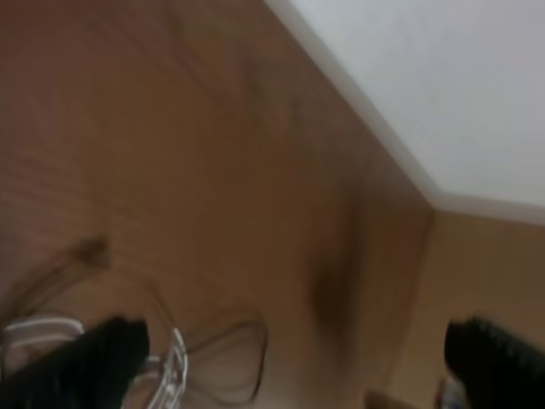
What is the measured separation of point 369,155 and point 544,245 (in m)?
0.610

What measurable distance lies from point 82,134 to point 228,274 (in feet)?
0.744

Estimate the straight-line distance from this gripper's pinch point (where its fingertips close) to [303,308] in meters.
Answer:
0.521

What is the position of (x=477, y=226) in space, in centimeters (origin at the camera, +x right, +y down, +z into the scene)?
(59.5, 6.4, 102.6)

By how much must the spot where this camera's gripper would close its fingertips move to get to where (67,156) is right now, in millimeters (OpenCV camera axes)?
(-160, -70, 193)

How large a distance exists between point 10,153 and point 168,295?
190mm

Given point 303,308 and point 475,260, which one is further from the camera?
point 475,260

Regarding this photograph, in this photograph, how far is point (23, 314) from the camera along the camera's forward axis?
0.926ft

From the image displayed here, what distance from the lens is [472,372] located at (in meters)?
0.086

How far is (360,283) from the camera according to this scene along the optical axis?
759mm

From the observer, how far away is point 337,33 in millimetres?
439

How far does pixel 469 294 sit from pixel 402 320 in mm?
201

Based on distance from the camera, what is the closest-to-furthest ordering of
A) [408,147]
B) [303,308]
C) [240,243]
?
1. [240,243]
2. [303,308]
3. [408,147]

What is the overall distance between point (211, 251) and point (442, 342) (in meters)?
0.876

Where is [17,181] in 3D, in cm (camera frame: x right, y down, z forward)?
(-17.5, -1.6, 26.6)

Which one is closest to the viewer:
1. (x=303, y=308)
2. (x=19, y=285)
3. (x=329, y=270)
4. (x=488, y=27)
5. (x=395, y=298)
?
(x=19, y=285)

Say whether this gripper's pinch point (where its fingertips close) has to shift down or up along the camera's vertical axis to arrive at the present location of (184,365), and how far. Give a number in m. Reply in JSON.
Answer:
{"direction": "down", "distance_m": 0.144}

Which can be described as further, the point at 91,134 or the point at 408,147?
the point at 408,147

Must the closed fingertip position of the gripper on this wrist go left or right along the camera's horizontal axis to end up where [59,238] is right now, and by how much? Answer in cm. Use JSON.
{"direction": "left", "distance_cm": 16.8}

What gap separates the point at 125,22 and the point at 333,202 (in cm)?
41.0

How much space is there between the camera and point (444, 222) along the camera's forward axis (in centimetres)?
108.4

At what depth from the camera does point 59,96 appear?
0.908ft

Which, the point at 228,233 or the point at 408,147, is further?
the point at 408,147

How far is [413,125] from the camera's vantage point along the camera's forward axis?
62.3cm

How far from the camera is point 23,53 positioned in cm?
25.6

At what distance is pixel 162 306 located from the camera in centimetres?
37.9

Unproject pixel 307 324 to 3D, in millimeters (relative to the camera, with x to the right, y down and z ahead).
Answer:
(59, 201, 615)
